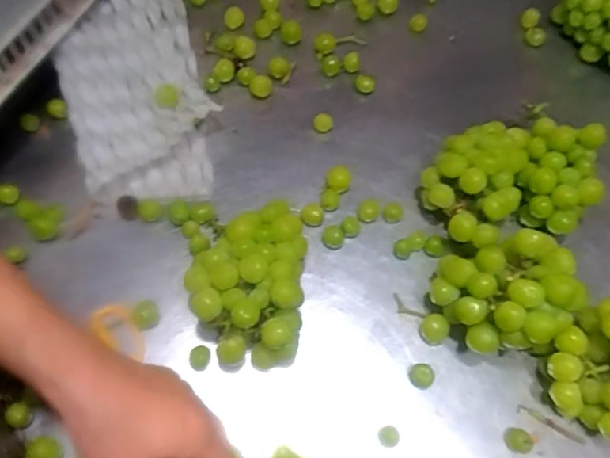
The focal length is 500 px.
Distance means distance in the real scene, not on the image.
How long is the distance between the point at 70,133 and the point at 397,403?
48.9 cm

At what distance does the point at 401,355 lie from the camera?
516mm

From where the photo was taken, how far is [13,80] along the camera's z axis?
0.54m

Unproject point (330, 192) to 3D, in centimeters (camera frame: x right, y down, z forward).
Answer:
(3.0, -4.3, 59.5)

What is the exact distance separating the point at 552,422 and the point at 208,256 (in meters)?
0.37

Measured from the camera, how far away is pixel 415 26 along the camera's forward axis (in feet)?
2.41

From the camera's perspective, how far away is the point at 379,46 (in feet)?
2.38

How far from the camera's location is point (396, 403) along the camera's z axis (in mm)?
503

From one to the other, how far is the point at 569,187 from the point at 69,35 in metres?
0.61

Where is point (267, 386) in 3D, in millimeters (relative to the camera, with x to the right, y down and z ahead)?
(-38, 162, 518)

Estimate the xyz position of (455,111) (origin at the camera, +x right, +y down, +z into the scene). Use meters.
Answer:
(0.232, -0.182, 0.775)

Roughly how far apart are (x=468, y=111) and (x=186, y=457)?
0.65 m

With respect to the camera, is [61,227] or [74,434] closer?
[74,434]

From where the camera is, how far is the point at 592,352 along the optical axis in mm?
488

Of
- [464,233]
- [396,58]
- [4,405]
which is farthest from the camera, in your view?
[396,58]

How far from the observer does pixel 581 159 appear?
0.56 m

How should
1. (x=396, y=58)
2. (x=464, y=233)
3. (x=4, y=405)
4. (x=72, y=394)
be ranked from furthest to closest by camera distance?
(x=396, y=58) > (x=464, y=233) > (x=4, y=405) > (x=72, y=394)

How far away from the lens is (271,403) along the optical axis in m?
0.52

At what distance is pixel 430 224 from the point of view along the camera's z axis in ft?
1.93

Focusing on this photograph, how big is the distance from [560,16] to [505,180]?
0.36 metres

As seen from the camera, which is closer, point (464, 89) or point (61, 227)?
point (61, 227)

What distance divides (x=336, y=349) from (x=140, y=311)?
20.5 centimetres
